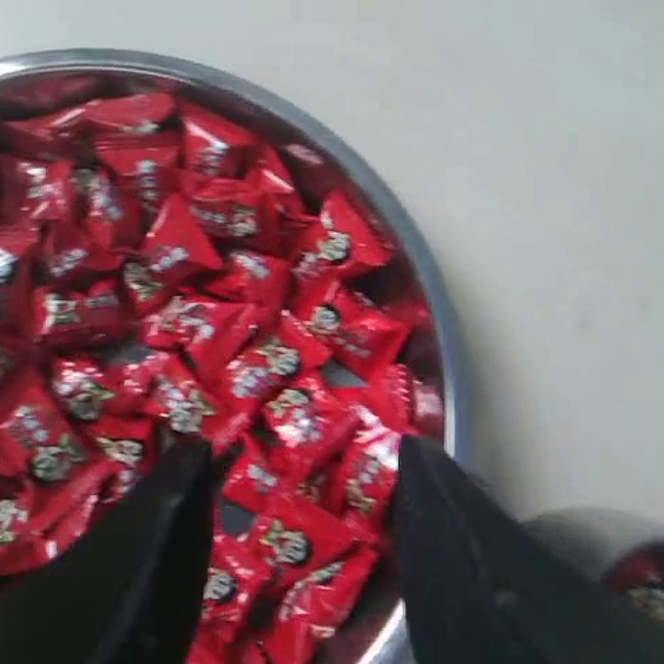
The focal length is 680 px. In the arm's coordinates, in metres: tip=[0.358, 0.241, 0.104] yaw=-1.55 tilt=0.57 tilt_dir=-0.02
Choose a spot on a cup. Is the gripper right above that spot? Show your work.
Cup: at (645, 574)
Where the gripper would land: (293, 469)
Gap right in the picture ≈ 0.097 m
Gap up in the picture ≈ -0.026 m
Picture right, in the arm's axes = (cos(yaw), sin(yaw)) = (cos(-1.55), sin(-1.55)) = (0.021, -1.000)
Picture up, in the arm's axes = (-sin(yaw), cos(yaw)) = (1.000, 0.021)
Move = gap right · picture right + gap up · picture up = 0.097 · (0.021, -1.000) + (-0.026) · (1.000, 0.021) = (-0.024, -0.098) m
New position = tip + move = (0.358, 0.241) + (-0.024, -0.098) = (0.334, 0.143) m
Length of the move = √((-0.024)² + (-0.098)²) = 0.101 m
Lined up (within 0.02 m)? 0.101 ≥ 0.02, so no
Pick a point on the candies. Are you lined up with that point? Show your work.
Candies: at (147, 318)
Where the gripper would land: (293, 469)
Gap right in the picture ≈ -0.053 m
Gap up in the picture ≈ 0.051 m
Picture right, in the arm's axes = (cos(yaw), sin(yaw)) = (cos(-1.55), sin(-1.55)) = (0.021, -1.000)
Picture up, in the arm's axes = (-sin(yaw), cos(yaw)) = (1.000, 0.021)
Move = gap right · picture right + gap up · picture up = -0.053 · (0.021, -1.000) + 0.051 · (1.000, 0.021) = (0.050, 0.054) m
New position = tip + move = (0.358, 0.241) + (0.050, 0.054) = (0.408, 0.295) m
Length of the move = √(0.050² + 0.054²) = 0.074 m
Lined up (within 0.02 m)? 0.074 ≥ 0.02, so no
